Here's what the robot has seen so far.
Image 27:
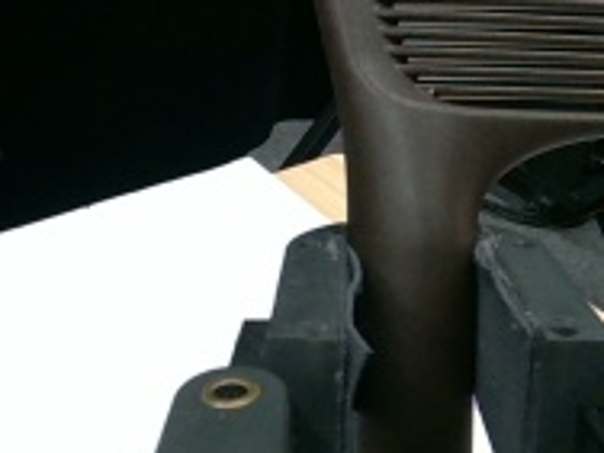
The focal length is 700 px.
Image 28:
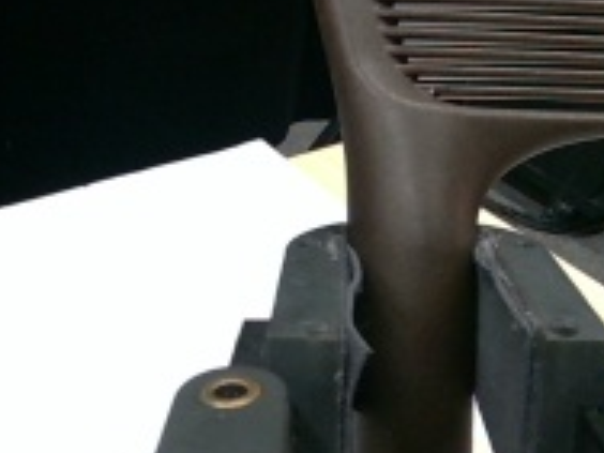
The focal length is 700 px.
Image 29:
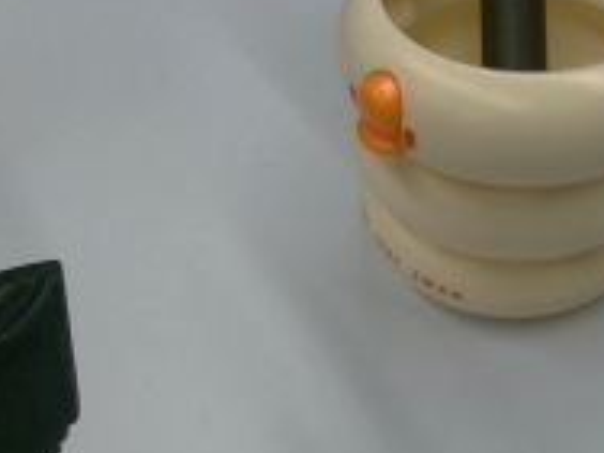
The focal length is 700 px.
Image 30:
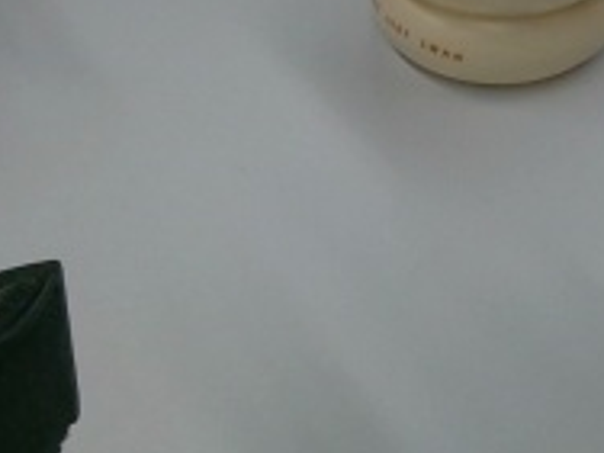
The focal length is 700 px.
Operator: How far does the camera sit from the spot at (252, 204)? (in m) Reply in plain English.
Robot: Roughly 0.255m.
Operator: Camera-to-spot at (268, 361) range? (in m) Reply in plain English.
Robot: Around 0.217m.
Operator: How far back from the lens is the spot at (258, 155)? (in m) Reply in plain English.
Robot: That's 0.268m.
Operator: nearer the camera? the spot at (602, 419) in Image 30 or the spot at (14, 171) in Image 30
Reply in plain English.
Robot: Closer: the spot at (602, 419) in Image 30
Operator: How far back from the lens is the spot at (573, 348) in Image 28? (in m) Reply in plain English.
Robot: Maybe 0.069m.
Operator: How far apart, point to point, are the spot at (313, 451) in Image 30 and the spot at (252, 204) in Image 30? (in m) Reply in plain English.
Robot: ~0.094m
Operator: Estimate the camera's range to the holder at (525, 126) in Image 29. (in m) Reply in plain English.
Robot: Roughly 0.158m.
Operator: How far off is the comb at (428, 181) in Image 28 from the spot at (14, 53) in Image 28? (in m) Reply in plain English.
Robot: About 0.466m.
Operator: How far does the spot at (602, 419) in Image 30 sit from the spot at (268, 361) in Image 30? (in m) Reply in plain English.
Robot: Best guess: 0.099m.
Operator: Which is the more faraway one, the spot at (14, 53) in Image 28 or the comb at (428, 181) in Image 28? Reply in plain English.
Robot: The spot at (14, 53) in Image 28, it's more distant.
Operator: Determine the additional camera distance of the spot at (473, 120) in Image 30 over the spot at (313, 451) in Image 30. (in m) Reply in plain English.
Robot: The spot at (473, 120) in Image 30 is farther by 0.065m.
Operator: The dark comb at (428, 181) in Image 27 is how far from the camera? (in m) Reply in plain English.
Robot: Approximately 0.092m.
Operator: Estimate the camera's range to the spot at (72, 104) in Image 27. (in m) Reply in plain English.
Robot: Maybe 0.495m.
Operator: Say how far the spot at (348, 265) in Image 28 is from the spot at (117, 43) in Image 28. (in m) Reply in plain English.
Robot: Around 0.487m, point to point.
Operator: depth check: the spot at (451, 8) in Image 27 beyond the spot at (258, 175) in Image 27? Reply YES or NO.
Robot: NO.
